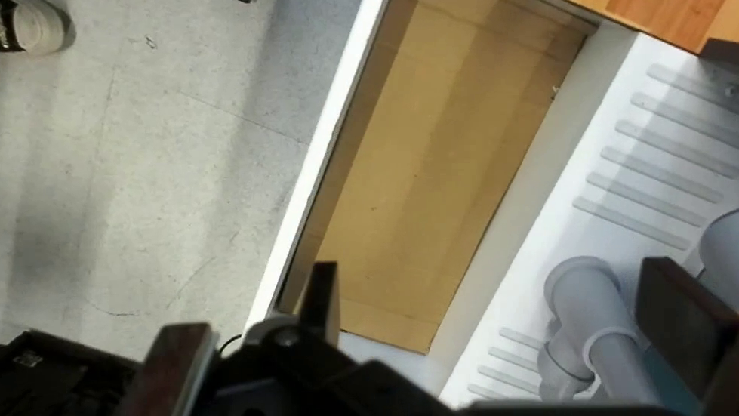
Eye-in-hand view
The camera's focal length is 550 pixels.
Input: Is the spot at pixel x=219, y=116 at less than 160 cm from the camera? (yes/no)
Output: yes
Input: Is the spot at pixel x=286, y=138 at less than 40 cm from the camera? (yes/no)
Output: no
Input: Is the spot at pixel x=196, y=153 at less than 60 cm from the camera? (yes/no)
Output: no
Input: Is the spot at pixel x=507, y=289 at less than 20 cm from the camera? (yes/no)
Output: no
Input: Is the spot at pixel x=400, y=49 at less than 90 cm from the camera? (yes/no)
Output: yes
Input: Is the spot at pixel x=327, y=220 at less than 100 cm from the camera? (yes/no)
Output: yes
